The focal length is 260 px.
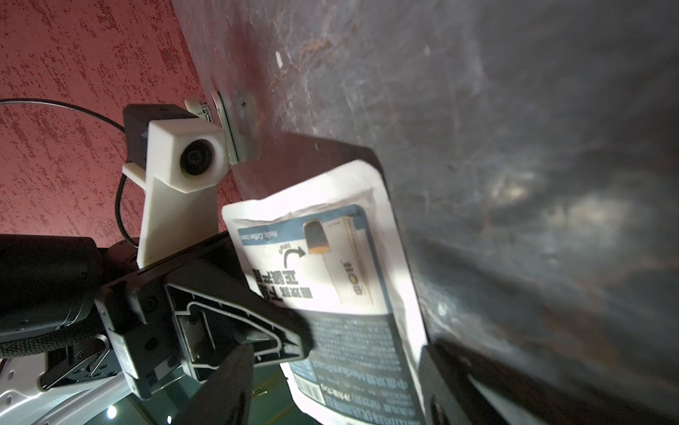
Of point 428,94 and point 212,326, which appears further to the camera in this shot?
point 212,326

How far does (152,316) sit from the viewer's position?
135mm

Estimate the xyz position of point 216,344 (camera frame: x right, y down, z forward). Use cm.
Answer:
(-7.2, 7.2, 15.2)

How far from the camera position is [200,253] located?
15.9 cm

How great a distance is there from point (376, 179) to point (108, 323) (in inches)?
5.98

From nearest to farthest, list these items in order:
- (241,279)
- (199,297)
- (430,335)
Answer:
(430,335) → (199,297) → (241,279)

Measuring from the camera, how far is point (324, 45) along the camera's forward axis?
0.088 meters

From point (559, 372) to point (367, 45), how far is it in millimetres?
83

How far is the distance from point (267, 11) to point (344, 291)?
0.120m

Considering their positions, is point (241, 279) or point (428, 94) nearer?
point (428, 94)

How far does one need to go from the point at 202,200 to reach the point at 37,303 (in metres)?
0.108

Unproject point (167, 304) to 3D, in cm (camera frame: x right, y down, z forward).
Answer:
(-9.4, 4.6, 14.1)

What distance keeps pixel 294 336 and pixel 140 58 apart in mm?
612

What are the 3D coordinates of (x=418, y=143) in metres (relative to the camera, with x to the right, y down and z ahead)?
(0.020, -0.016, 0.067)

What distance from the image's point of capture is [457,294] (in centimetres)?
7.4

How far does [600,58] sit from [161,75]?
66.2 cm

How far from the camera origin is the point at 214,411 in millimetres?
66

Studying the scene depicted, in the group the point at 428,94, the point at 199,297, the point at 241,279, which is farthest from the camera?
the point at 241,279

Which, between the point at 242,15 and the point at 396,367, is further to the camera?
the point at 242,15

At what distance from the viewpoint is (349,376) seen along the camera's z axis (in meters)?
0.121

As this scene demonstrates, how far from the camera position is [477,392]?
0.075m

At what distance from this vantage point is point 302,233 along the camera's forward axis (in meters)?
0.111

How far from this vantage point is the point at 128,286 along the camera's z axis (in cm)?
13.3
